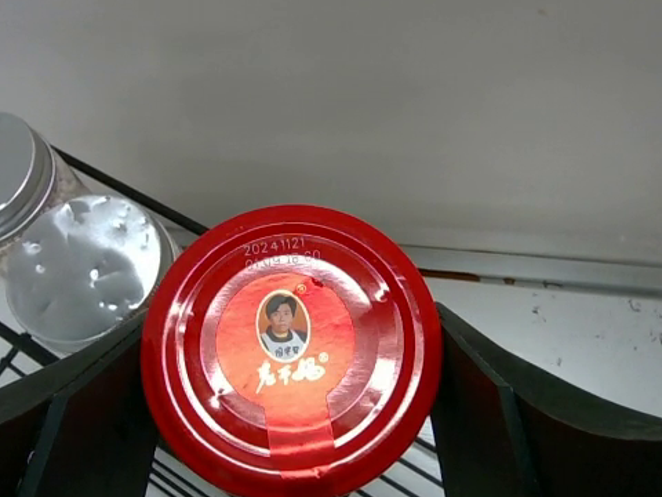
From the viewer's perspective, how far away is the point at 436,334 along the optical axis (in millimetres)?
114

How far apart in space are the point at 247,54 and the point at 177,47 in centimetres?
4.2

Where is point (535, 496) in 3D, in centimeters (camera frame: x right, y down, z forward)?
(2.7, 3.3, 7.2)

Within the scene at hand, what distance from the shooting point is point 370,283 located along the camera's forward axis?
0.378 feet

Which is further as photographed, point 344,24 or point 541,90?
point 541,90

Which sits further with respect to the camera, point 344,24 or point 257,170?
point 257,170

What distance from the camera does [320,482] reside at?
103 mm

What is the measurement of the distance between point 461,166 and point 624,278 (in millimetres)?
207

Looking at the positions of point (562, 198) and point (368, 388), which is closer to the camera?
point (368, 388)

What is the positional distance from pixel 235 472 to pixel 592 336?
0.428m

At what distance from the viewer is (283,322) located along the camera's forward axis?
4.40 inches

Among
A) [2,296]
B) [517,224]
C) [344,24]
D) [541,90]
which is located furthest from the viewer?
[2,296]

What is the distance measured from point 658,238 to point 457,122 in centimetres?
22.6

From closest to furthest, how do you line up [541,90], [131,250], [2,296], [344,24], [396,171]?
[131,250], [344,24], [541,90], [396,171], [2,296]

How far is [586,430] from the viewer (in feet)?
0.208

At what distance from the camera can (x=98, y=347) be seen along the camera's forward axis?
109 millimetres

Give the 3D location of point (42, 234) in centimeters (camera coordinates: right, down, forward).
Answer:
(-10.2, -0.5, 18.9)

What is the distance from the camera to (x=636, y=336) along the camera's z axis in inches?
17.99

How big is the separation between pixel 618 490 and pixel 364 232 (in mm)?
75

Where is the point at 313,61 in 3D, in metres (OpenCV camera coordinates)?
(-0.010, -0.108, 0.314)

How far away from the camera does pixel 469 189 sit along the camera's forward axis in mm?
418

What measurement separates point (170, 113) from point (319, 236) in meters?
0.294

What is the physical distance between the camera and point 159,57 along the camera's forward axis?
32.6 centimetres
